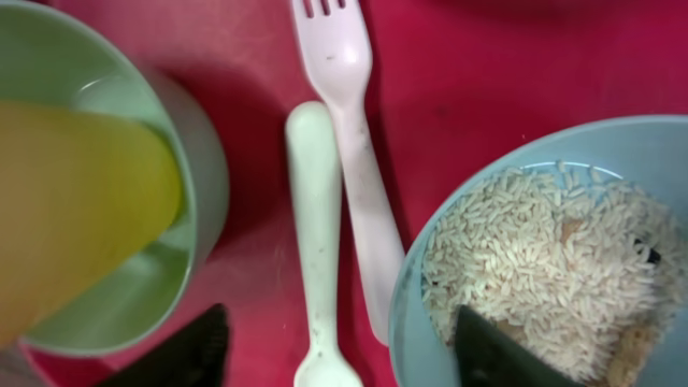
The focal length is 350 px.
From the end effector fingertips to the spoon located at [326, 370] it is 0.074 m.
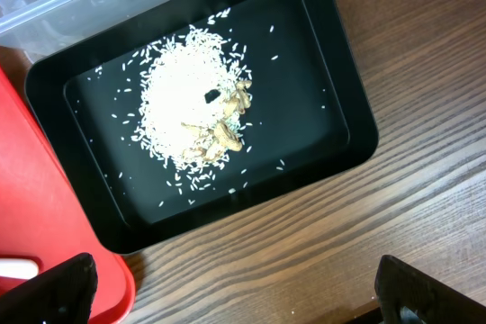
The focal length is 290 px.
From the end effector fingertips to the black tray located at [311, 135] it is 0.216 m.
